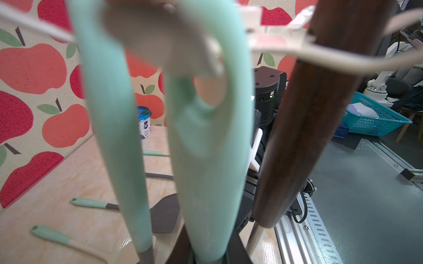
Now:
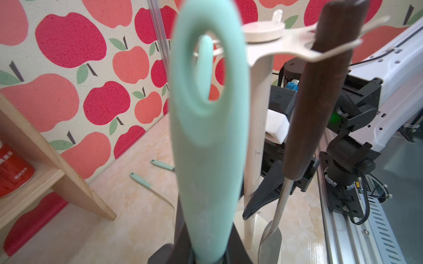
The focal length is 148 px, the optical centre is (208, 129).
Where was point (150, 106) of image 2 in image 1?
[70, 123]
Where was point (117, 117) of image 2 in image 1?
[6, 143]
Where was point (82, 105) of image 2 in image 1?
out of view
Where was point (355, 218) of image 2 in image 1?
[296, 216]
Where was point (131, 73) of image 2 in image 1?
[34, 80]
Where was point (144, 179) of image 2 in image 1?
[57, 232]
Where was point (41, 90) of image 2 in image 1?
out of view
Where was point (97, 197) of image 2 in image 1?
out of view
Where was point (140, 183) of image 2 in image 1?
[50, 240]
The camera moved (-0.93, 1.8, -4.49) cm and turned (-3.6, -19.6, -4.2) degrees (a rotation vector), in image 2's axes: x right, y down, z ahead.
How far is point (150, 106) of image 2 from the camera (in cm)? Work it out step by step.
Match in image 1: (70, 123)
Lens distortion: small
With the camera's turn undone = (70, 123) rotated by (3.6, 19.6, 4.2) degrees = (144, 109)
Parallax in x = 144 - 150 = -6 px, too small to triangulate
Estimated depth ≈ 76.8 cm
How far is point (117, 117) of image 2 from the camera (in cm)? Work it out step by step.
Match in image 1: (6, 143)
Lens distortion: small
With the camera's turn undone = (6, 143) rotated by (3.6, 19.6, 4.2) degrees = (108, 122)
Parallax in x = 108 - 117 = -9 px, too small to triangulate
Estimated depth ≈ 61.6 cm
